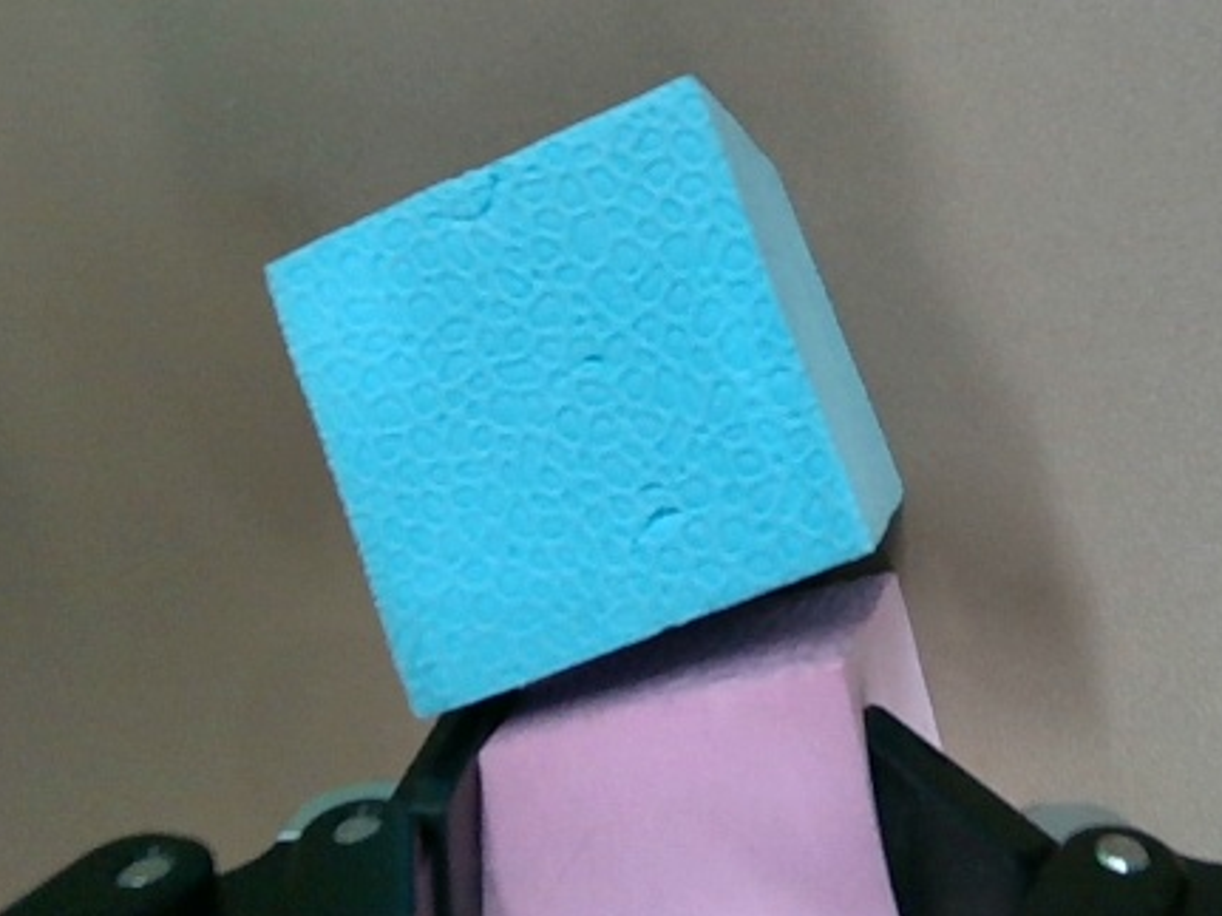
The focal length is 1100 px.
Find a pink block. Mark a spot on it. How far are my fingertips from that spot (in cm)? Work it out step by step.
Where the fingertips would meet: at (688, 718), depth ≈ 16.4 cm
Pink block: at (681, 838), depth ≈ 13.3 cm
Ahead = object depth - fingertip depth = 13.3 - 16.4 = -3.1 cm
Right of the fingertips ≈ 0.1 cm
Down from the fingertips ≈ 0.4 cm
Total distance = √(ahead² + right² + down²) = √((-3.1)² + 0.1² + 0.4²) = 3.1 cm
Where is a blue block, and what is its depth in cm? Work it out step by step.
Location: (593, 412)
Edges: (490, 168), (668, 625)
Apparent span = √((668 - 490)² + (625 - 168)²) = 490 px
True span ≈ 6.0 cm
Distance = focal length × true span / apparent span = 1100 × 6.0 / 490 = 13.5 cm
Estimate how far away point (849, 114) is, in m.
0.185
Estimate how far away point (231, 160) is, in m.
0.211
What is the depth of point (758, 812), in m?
0.132
